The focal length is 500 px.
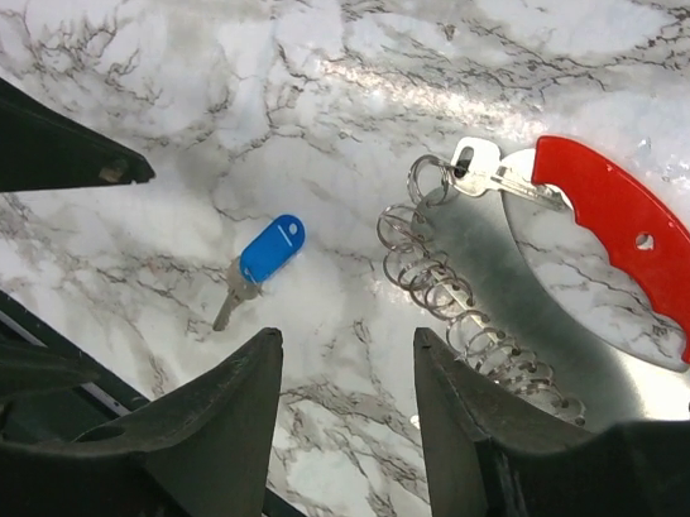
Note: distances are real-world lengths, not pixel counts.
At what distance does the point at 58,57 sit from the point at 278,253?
0.225 m

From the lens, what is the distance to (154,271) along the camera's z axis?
1.083 feet

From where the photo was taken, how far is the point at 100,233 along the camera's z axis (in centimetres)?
35.2

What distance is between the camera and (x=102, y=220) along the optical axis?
34.9 centimetres

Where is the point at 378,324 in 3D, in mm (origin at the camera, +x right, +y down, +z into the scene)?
(18, 34, 257)

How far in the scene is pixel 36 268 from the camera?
15.42 inches

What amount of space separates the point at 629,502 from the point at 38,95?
435 millimetres

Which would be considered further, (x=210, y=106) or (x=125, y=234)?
(x=125, y=234)

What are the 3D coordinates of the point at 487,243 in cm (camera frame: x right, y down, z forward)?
(6.5, -0.7, 22.5)

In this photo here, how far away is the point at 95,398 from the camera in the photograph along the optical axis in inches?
14.97

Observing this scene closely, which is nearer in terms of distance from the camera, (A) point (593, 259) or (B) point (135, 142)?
(A) point (593, 259)

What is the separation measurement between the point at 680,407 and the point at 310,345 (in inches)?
7.05

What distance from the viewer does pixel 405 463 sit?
0.258 m

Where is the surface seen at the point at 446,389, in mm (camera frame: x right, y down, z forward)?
(19, 25, 92)

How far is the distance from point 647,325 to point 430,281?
95 mm

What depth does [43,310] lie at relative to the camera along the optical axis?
0.393m

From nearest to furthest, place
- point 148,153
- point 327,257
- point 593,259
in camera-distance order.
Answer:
point 593,259, point 327,257, point 148,153

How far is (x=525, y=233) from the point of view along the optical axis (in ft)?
0.718

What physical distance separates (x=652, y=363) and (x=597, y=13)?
14.6 cm

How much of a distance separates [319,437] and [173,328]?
12.2cm

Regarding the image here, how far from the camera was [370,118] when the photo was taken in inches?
9.78

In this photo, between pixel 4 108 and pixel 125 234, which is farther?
pixel 125 234

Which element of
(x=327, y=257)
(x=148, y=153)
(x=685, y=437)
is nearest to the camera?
(x=685, y=437)
